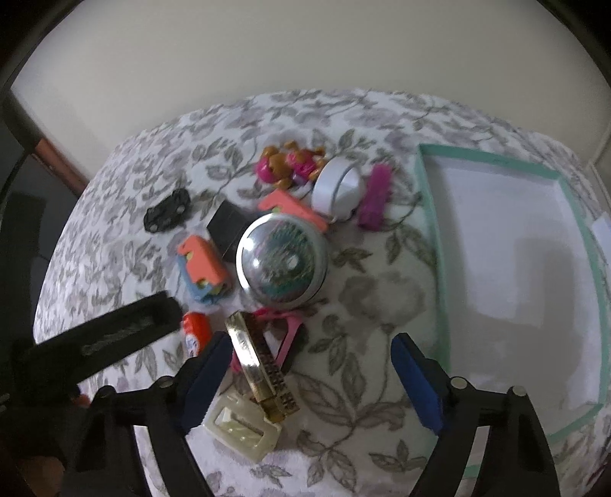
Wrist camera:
**Question:** Need to know the nearer one: the red bottle at x=194, y=330 or the purple clip at x=376, y=197.
**Answer:** the red bottle

**Question:** For a 0.06 m opening, is the purple clip at x=376, y=197 narrow enough? Reply YES or NO.
**Answer:** YES

**Question:** Depth reading at the cream hair clip at x=240, y=424? (Unit: m)
**Answer:** 0.142 m

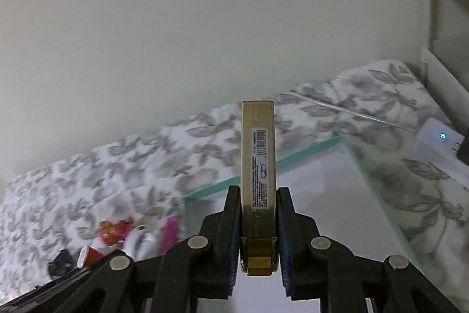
**Question:** Depth reading at the gold box at x=258, y=166? (Unit: m)
**Answer:** 0.111 m

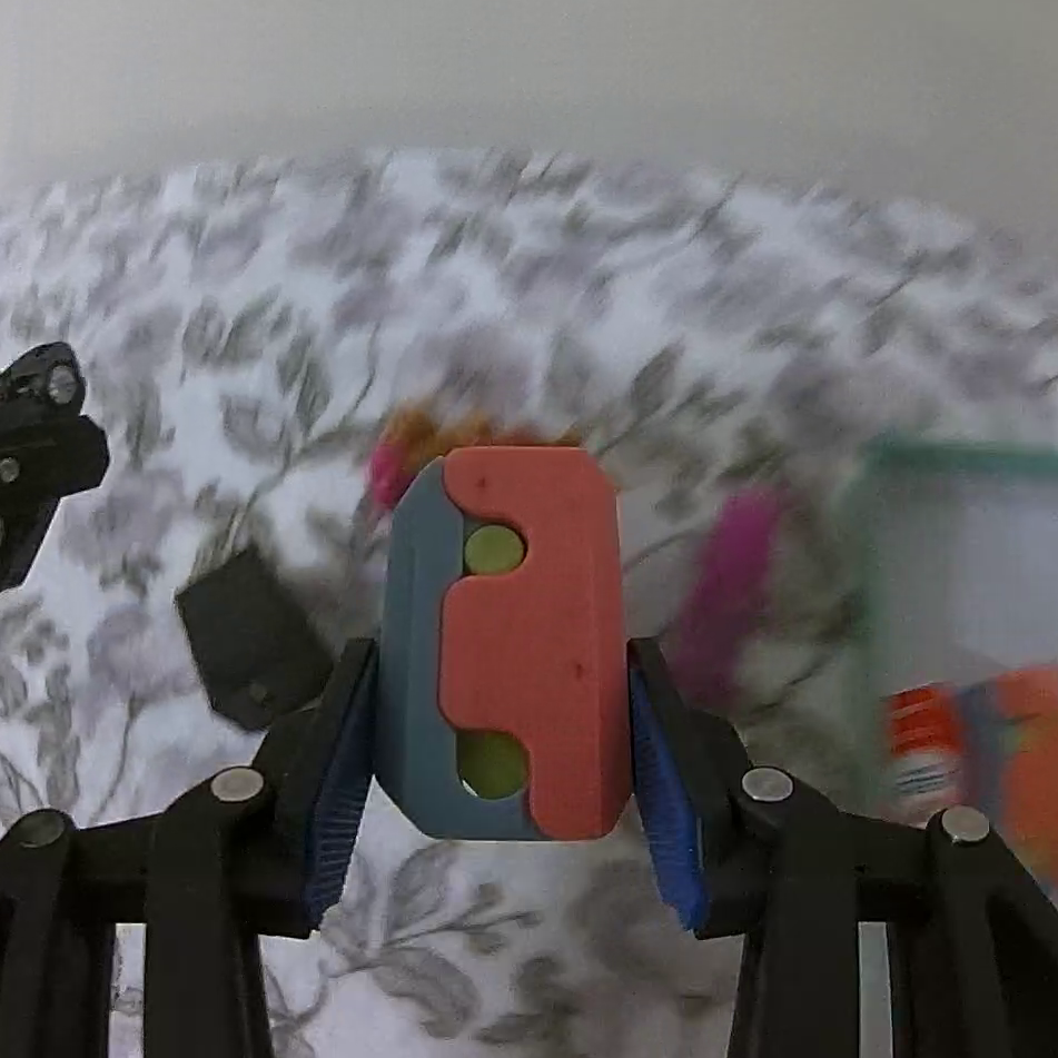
**Question:** Depth reading at the coral-and-blue block at x=515, y=639? (Unit: m)
**Answer:** 0.108 m

